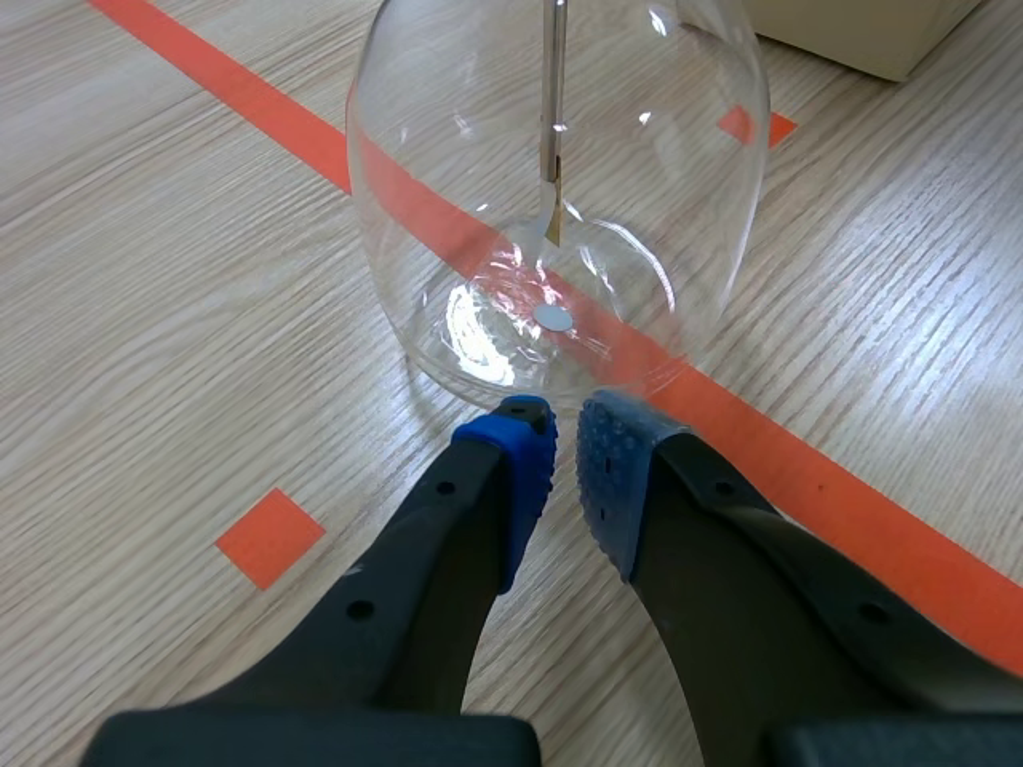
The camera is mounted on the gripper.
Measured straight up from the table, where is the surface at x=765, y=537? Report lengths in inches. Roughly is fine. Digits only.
3
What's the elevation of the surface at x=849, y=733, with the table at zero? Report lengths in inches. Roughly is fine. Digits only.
4
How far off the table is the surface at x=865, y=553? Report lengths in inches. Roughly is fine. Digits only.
0
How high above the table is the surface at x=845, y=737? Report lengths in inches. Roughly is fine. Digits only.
4
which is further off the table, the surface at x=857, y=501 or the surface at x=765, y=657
surface at x=765, y=657
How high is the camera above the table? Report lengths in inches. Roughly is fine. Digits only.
6
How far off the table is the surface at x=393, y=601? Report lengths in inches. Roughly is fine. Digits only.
3
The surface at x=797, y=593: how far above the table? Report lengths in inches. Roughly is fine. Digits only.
3
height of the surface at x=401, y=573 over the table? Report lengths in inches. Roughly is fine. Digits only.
3
